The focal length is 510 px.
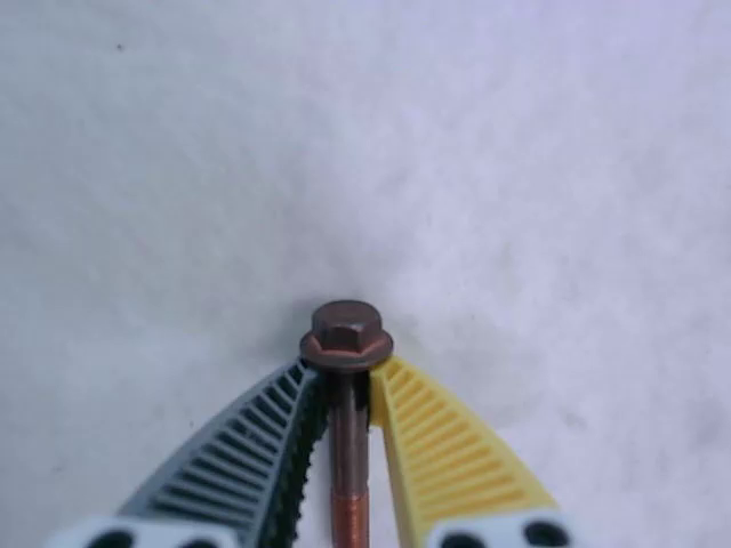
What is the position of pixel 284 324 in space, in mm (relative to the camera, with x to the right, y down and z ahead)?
(-22, 13, 140)

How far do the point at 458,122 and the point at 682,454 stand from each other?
0.11 meters

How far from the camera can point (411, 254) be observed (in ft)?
0.44

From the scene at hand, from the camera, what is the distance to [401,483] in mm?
89

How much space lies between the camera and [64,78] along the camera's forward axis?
12.8cm

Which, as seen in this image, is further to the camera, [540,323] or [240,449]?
[540,323]

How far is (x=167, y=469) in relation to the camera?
85 millimetres

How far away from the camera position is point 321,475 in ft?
0.48

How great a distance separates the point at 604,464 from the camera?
14.7 cm

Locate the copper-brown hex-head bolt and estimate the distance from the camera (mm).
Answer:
[347,341], 118 mm

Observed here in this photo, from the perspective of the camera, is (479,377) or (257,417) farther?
(479,377)

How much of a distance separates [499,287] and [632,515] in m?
0.08

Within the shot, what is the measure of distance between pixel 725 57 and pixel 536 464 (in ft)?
0.38

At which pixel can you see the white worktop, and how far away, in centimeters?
(549, 172), 13.0 centimeters

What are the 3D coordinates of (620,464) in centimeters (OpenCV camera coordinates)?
(7.2, 5.3, 14.7)

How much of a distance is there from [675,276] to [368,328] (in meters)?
0.08

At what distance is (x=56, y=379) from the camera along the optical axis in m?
0.14

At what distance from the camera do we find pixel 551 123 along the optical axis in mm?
128
